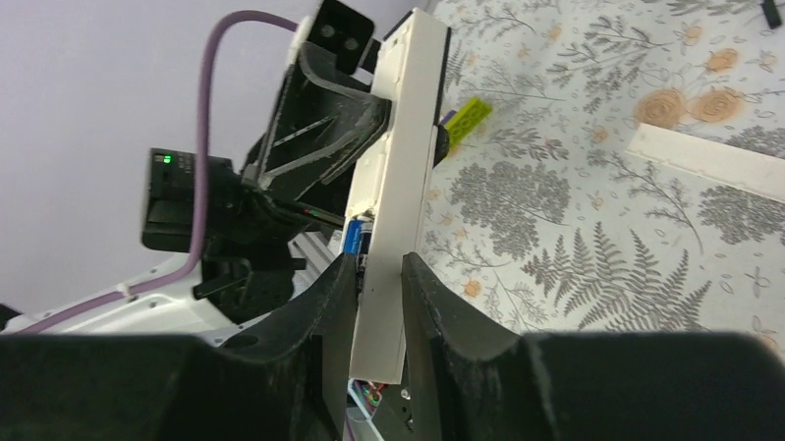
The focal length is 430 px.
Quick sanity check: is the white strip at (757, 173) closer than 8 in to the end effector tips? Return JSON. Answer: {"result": false}
